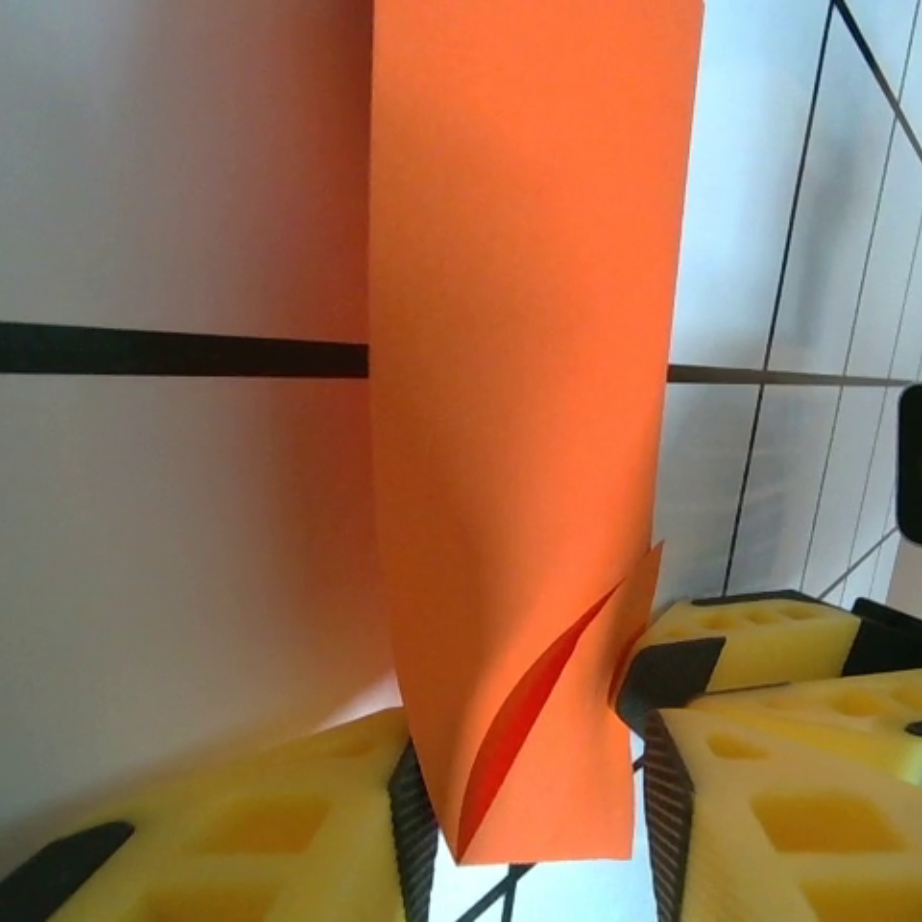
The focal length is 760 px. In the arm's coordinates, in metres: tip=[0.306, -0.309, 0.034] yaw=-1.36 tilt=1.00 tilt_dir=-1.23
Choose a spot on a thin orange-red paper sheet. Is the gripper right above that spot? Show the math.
Thin orange-red paper sheet: at (529, 143)
Where the gripper would land: (499, 722)
Error right in the image ≈ 0.008 m
Error up in the image ≈ 0.069 m
Image right, in the arm's axes = (cos(yaw), sin(yaw)) = (cos(-1.36), sin(-1.36)) = (0.209, -0.978)
Image up, in the arm's axes = (-sin(yaw), cos(yaw)) = (0.978, 0.209)
Move = error right · image right + error up · image up = 0.008 · (0.209, -0.978) + 0.069 · (0.978, 0.209) = (0.069, 0.007) m
Goal = tip + move = (0.306, -0.309) + (0.069, 0.007) = (0.375, -0.302) m
Length of the move = √(0.069² + 0.007²) = 0.069 m
Lined up (within 0.02 m)? 0.069 ≥ 0.02, so no
